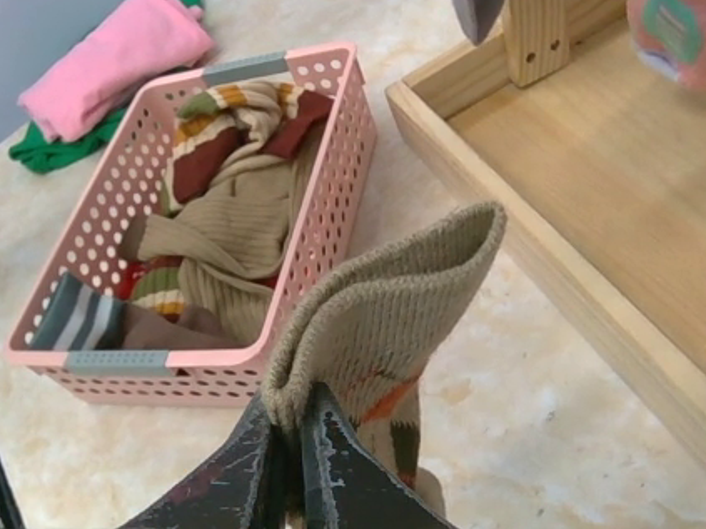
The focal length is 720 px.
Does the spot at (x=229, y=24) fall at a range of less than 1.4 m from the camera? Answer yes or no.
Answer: Yes.
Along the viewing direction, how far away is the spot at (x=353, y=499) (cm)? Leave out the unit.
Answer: 8.6
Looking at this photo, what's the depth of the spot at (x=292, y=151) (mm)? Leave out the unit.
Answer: 556
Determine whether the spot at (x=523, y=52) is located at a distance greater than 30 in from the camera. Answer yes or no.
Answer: No.
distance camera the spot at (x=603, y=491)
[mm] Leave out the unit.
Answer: 373
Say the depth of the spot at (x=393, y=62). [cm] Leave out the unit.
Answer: 68.2
